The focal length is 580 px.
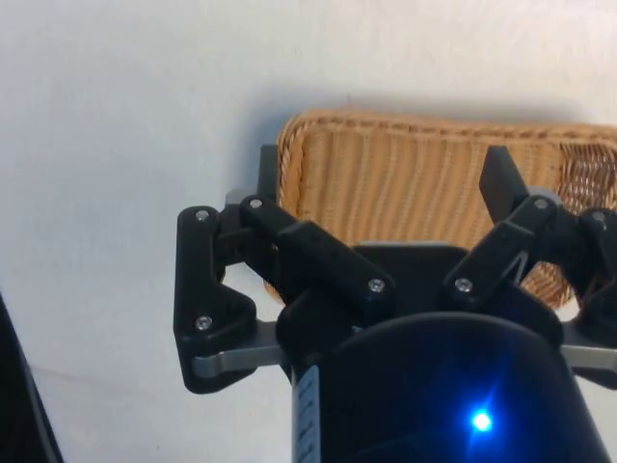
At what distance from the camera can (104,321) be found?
0.62 m

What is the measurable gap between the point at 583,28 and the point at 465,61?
92 millimetres

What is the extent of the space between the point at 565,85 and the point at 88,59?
37.9cm

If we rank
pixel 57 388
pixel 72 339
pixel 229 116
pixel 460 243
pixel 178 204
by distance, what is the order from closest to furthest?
pixel 229 116 → pixel 178 204 → pixel 460 243 → pixel 72 339 → pixel 57 388

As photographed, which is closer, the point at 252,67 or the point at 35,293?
the point at 252,67

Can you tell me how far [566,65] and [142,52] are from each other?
1.095ft

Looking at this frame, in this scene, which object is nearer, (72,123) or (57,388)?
(72,123)

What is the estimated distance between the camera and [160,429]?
2.438 ft

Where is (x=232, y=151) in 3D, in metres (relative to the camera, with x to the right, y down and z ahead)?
(-0.067, -0.077, 0.502)

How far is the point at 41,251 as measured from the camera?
1.810 feet

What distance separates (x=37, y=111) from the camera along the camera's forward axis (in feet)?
1.53

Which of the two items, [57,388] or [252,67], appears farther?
[57,388]

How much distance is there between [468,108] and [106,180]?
315mm

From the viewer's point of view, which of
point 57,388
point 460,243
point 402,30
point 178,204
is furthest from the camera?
point 57,388

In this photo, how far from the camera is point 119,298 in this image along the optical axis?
1.960 ft

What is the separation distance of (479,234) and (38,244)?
0.42 m

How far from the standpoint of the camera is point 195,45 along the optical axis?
44.3cm

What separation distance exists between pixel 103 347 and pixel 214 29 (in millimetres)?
373

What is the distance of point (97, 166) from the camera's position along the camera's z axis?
0.50 meters

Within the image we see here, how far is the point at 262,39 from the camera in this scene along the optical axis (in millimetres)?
443

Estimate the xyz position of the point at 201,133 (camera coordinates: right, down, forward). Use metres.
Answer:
(-0.091, -0.090, 0.489)

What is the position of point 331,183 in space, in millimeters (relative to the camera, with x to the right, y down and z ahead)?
(18, -52, 519)

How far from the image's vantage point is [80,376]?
667 mm
